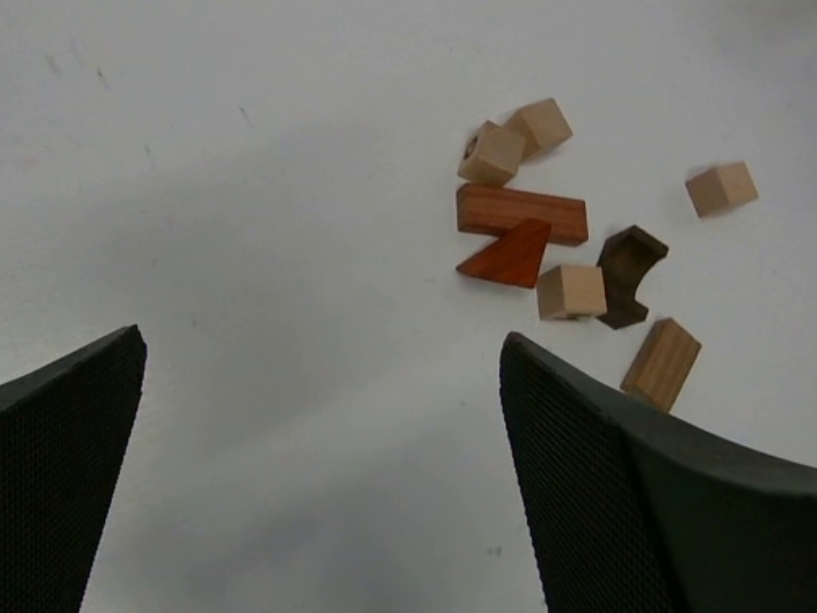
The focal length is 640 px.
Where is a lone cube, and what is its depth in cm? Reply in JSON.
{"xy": [720, 188], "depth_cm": 45.0}
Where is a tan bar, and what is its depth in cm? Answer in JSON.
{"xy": [660, 364], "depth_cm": 40.7}
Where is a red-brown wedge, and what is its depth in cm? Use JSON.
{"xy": [508, 257], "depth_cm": 38.2}
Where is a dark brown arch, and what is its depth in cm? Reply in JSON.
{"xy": [629, 276], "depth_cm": 42.3}
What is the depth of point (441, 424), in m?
0.37
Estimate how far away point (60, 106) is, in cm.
36.5
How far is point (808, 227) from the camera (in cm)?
49.9
